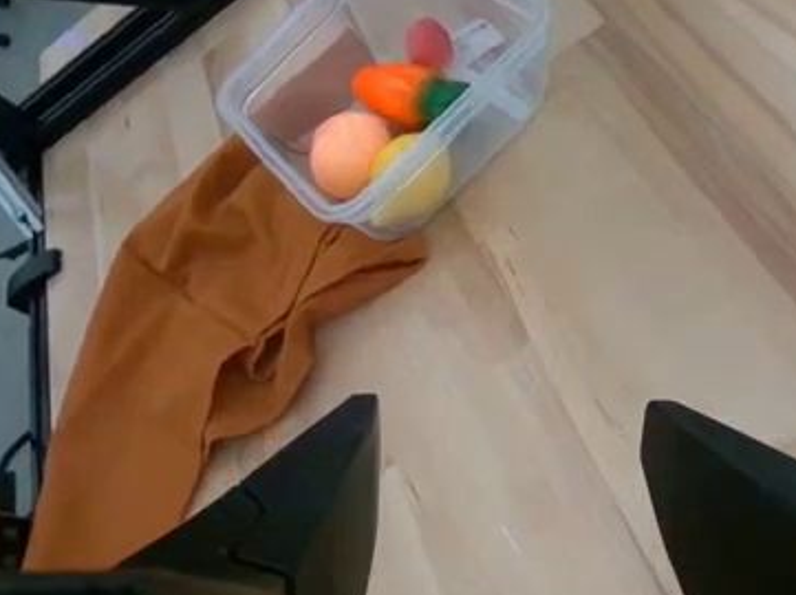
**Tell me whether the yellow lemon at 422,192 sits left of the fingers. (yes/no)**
Yes.

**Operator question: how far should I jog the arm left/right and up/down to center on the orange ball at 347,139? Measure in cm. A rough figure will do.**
6 centimetres left / 0 centimetres up.

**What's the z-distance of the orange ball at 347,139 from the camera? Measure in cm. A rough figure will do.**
Approx. 42 centimetres.

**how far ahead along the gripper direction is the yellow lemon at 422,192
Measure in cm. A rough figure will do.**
Approx. 30 centimetres.

